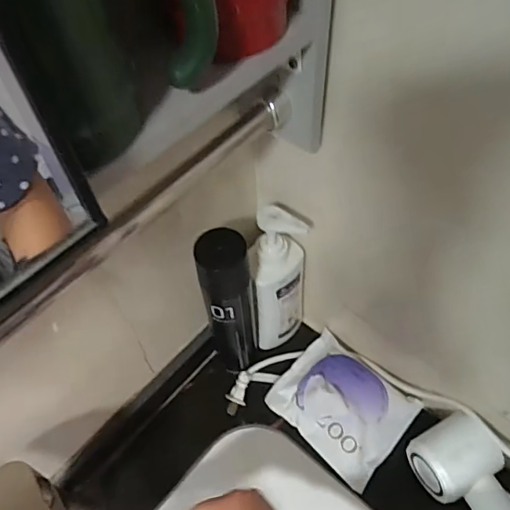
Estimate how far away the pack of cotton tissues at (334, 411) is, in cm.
56.3
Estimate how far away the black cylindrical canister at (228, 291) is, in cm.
51.8
